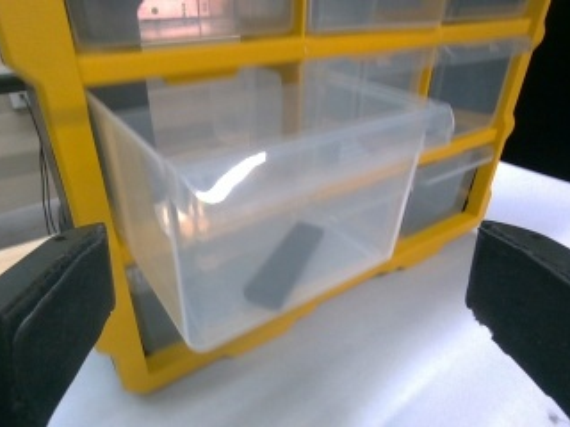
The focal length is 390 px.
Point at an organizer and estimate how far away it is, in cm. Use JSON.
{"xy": [257, 201], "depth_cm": 13.7}
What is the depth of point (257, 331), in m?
0.293
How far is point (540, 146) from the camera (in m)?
0.976
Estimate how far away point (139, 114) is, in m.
0.186
